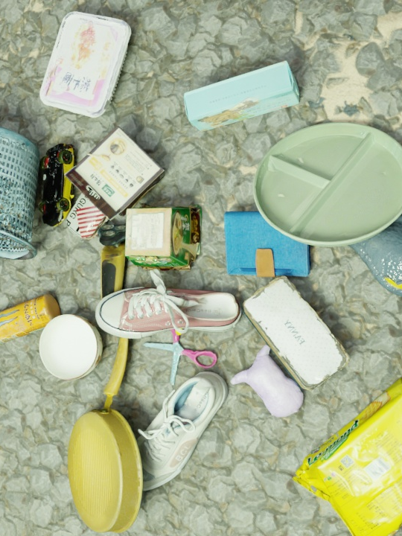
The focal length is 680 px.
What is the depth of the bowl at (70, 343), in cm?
119.8
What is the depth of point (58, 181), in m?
1.217
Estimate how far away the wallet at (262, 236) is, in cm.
107.9
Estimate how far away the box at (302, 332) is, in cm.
105.1
